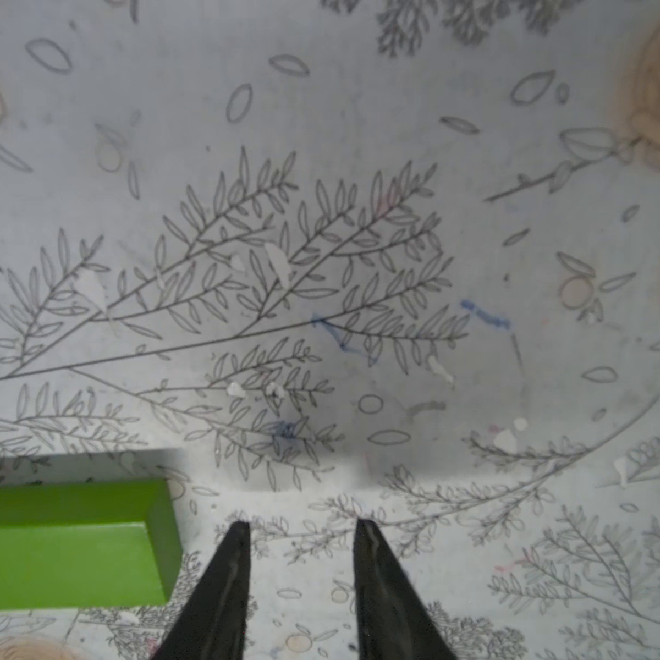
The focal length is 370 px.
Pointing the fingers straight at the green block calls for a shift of 6.1 cm left and 0.2 cm down.
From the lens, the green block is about 9.7 cm away.
